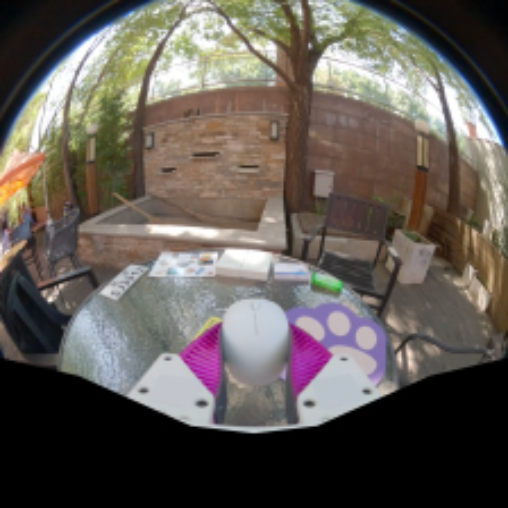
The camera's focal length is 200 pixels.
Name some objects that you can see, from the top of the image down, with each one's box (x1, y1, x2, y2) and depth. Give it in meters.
white box: [313, 170, 333, 197]; 3.007 m
black patio chair: [302, 193, 401, 318]; 1.323 m
white planter: [386, 229, 435, 283]; 1.624 m
white box: [215, 249, 272, 281]; 0.590 m
white printed paper: [150, 252, 218, 277]; 0.620 m
purple paw-shaped mat: [286, 304, 386, 386]; 0.396 m
yellow object: [195, 318, 222, 338]; 0.409 m

